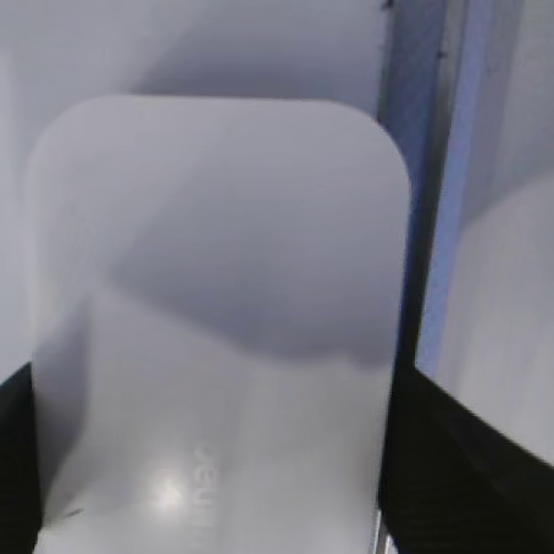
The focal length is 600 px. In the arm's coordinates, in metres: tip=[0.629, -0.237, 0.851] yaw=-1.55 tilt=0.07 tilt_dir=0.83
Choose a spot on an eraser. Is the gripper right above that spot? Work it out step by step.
Eraser: pixel (214, 280)
Where the gripper would land: (210, 396)
Offset right in the picture ≈ 0.001 m
Offset up in the picture ≈ 0.031 m
Picture right, in the arm's axes = (cos(yaw), sin(yaw)) = (cos(-1.55), sin(-1.55)) = (0.021, -1.000)
Picture up, in the arm's axes = (-sin(yaw), cos(yaw)) = (1.000, 0.021)
Move = offset right × picture right + offset up × picture up = 0.001 × (0.021, -1.000) + 0.031 × (1.000, 0.021) = (0.031, 0.000) m
New position = tip + move = (0.629, -0.237) + (0.031, 0.000) = (0.660, -0.237) m
Distance to move = √(0.031² + 0.000²) = 0.031 m
Lined up (within 0.02 m)? 0.031 ≥ 0.02, so no
